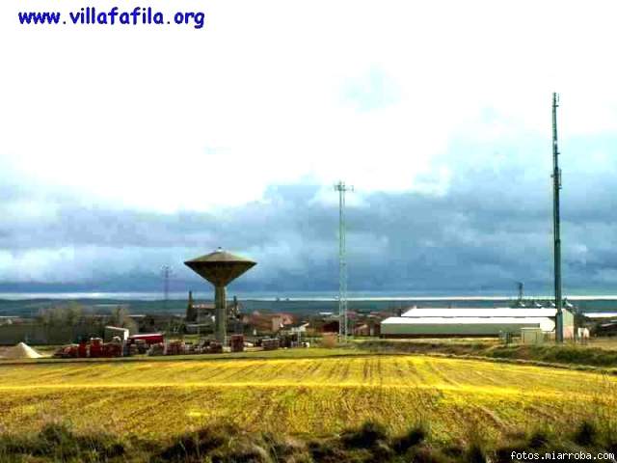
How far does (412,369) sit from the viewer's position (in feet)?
184

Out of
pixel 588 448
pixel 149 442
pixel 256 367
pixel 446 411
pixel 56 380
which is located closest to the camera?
pixel 588 448

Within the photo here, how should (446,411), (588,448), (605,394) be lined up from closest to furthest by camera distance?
(588,448)
(446,411)
(605,394)

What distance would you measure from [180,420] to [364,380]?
19.6 metres

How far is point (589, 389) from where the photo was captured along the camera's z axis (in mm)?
37625

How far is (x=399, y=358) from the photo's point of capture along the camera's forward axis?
241ft

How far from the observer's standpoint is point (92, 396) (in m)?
36.9

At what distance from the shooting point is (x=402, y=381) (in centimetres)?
4491

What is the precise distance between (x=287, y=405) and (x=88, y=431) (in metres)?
9.16

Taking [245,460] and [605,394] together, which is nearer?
[245,460]

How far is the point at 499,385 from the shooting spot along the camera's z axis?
137ft

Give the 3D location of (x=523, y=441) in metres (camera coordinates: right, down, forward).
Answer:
(5.19, 5.05, 21.09)

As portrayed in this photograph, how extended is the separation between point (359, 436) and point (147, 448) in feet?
18.2

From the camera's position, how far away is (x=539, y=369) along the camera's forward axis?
5519cm

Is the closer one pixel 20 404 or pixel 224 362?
pixel 20 404

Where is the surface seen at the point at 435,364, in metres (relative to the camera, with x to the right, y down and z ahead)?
(9.13, 9.55, 63.06)

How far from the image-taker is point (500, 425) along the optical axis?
24.7m

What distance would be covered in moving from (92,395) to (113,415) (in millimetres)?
8176

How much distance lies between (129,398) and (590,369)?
31820mm

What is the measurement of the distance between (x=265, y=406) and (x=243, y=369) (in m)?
30.5

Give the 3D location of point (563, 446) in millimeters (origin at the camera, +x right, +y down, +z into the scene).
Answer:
(5821, 4896, 19984)

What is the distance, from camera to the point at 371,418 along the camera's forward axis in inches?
1014

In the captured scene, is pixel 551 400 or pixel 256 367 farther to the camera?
pixel 256 367
